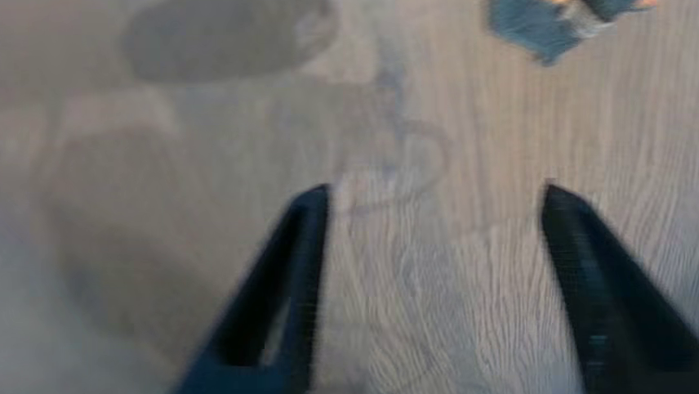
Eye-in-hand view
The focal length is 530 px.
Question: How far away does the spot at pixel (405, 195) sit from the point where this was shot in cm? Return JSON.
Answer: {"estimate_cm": 35.4}

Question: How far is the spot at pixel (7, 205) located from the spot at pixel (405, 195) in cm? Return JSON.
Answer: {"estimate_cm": 23.5}

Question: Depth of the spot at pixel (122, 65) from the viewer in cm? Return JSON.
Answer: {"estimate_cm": 27.6}

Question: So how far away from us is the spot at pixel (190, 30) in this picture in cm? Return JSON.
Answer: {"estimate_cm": 27.0}

